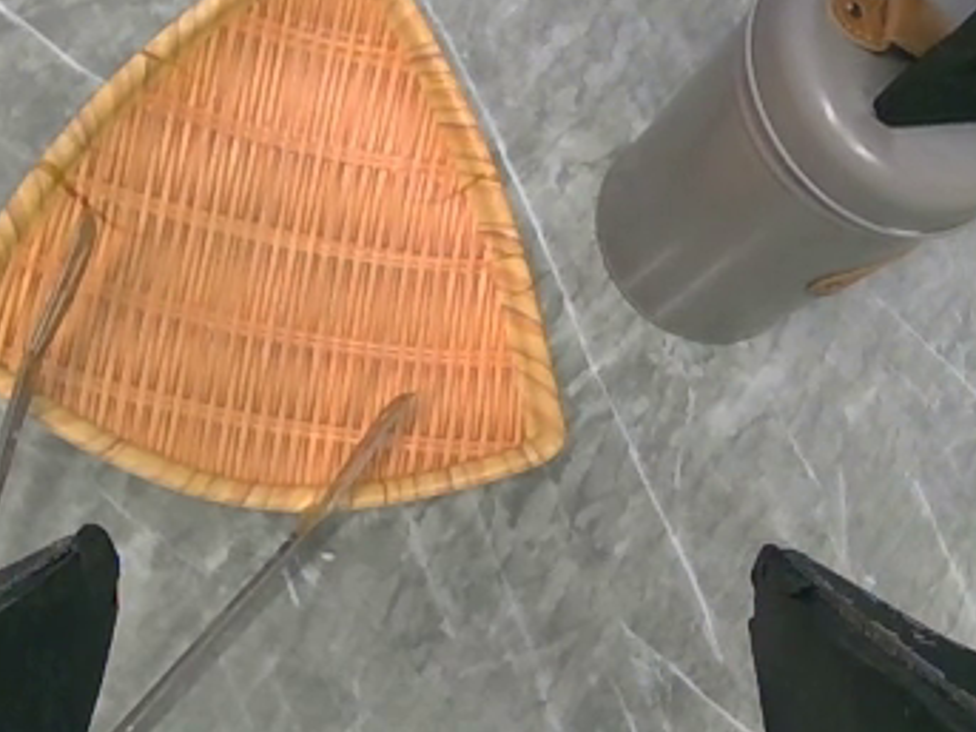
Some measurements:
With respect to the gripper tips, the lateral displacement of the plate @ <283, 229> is 3 in to the left.
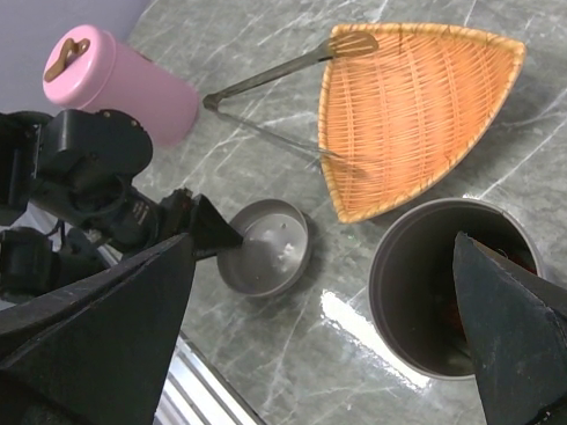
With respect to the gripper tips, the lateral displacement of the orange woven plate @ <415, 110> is 3 in to the right.
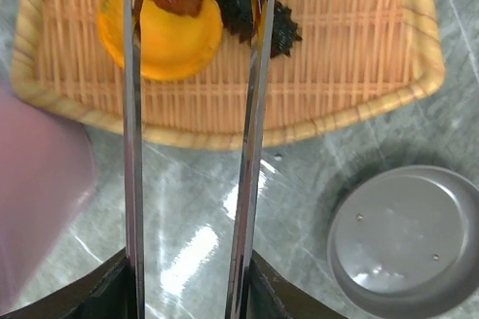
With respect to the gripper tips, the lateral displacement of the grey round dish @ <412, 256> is 6 in to the right.
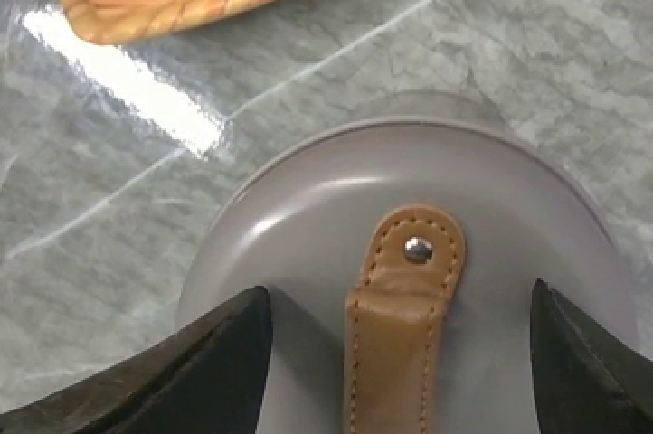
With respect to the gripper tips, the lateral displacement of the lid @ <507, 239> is 1 in to the right.
